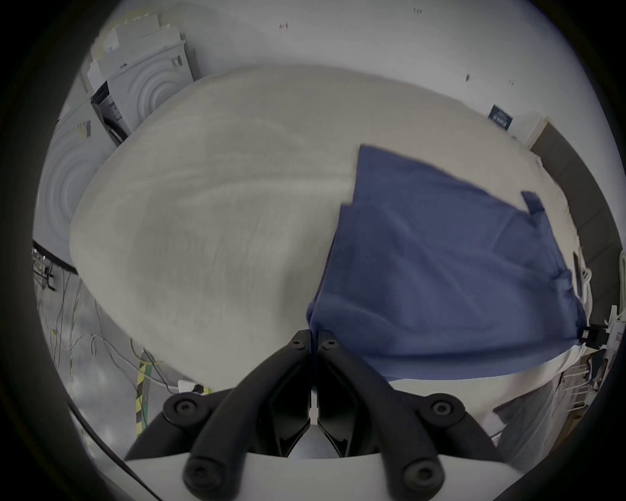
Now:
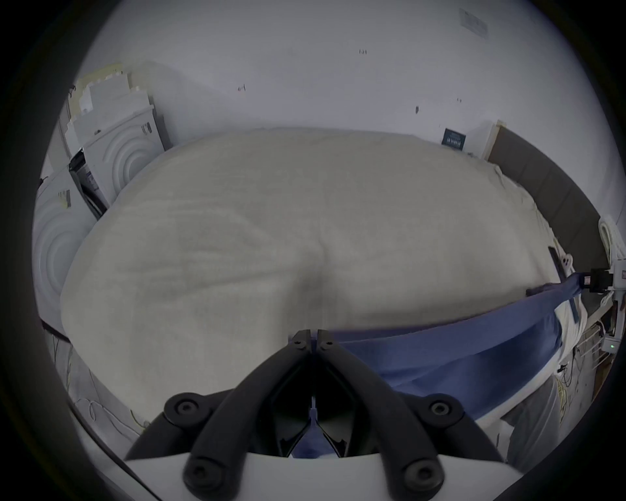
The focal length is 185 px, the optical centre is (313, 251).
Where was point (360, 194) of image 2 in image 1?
[407, 128]
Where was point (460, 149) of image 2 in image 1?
[506, 129]
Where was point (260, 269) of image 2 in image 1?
[296, 169]
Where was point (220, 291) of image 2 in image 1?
[246, 186]
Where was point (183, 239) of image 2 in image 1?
[210, 144]
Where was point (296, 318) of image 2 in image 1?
[333, 221]
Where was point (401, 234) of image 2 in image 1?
[447, 172]
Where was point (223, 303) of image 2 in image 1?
[248, 199]
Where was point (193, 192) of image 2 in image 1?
[226, 107]
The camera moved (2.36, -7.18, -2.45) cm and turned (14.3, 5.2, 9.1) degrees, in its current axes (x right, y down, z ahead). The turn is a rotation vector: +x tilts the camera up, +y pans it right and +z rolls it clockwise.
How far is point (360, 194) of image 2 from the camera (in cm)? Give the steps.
Same point in image 1: (407, 128)
Lens distortion: too large to triangulate
Estimated depth ≈ 40.1 cm
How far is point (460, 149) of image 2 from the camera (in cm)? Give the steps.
Same point in image 1: (506, 129)
Lens distortion: too large to triangulate
Estimated depth ≈ 83.9 cm
